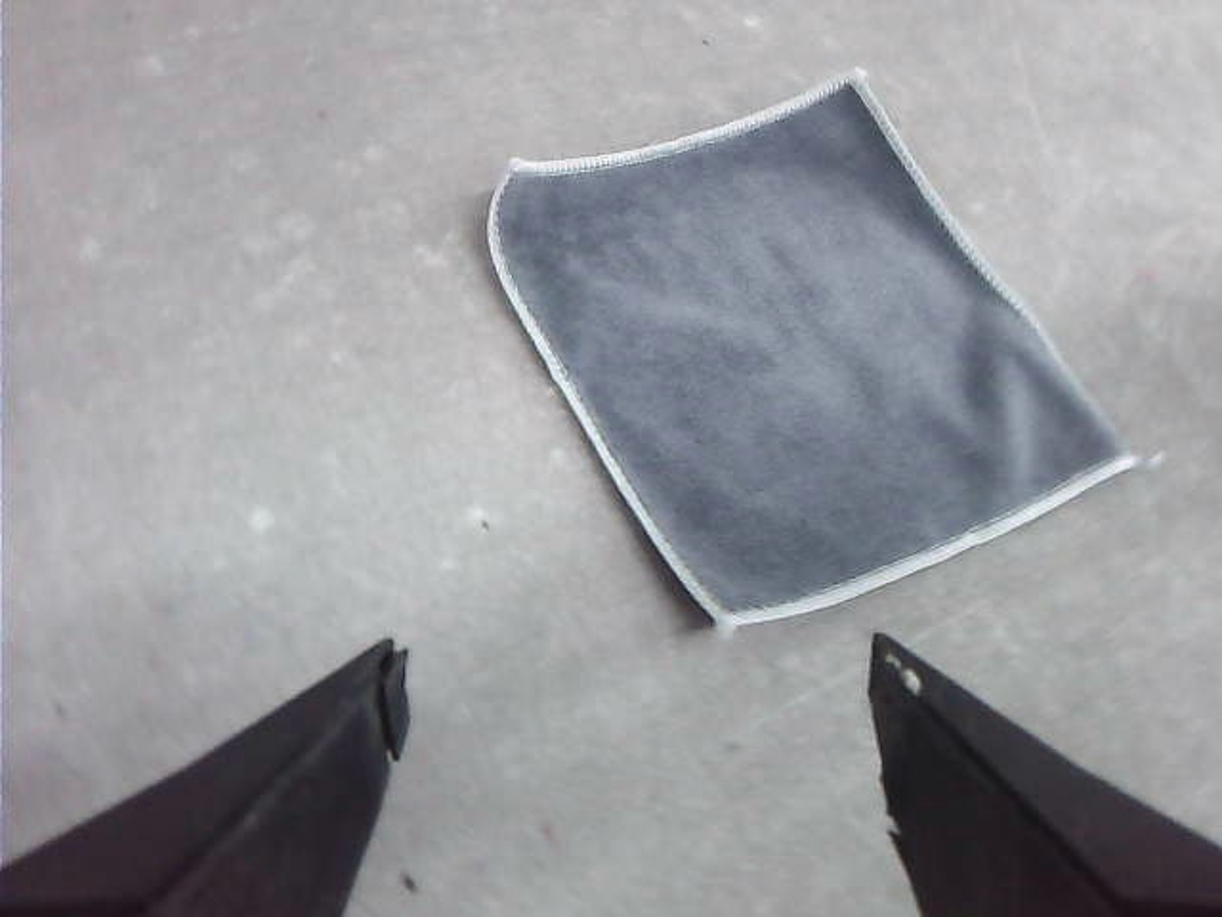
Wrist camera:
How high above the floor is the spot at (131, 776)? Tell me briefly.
The spot at (131, 776) is 0.0 centimetres above the floor.

